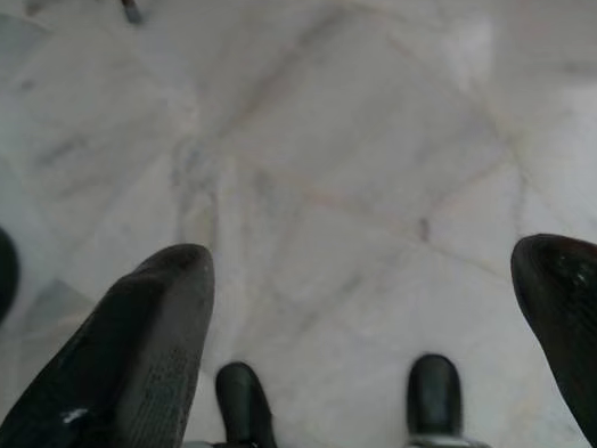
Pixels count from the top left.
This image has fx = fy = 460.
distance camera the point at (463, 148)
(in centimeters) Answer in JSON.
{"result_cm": 65.4}
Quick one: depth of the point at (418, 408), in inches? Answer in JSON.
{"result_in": 22.6}
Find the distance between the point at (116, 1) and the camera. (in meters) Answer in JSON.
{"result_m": 0.897}
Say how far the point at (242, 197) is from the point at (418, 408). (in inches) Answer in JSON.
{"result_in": 15.6}
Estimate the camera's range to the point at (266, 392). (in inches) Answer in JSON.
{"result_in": 26.0}
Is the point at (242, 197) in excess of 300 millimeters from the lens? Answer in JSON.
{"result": true}
